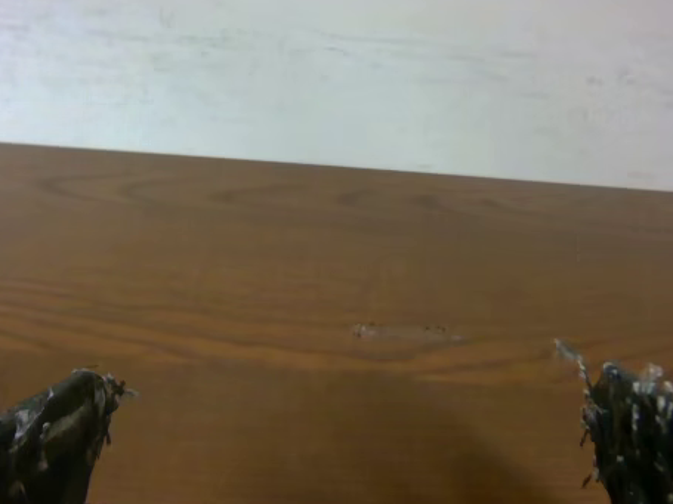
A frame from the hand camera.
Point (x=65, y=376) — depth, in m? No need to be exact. About 0.30 metres
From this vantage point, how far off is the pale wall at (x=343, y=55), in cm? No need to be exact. About 54 centimetres
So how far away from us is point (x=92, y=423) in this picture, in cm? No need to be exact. About 9 centimetres
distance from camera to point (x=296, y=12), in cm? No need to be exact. About 52 centimetres
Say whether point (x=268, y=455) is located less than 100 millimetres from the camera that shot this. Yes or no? No
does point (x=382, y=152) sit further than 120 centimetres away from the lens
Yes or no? No
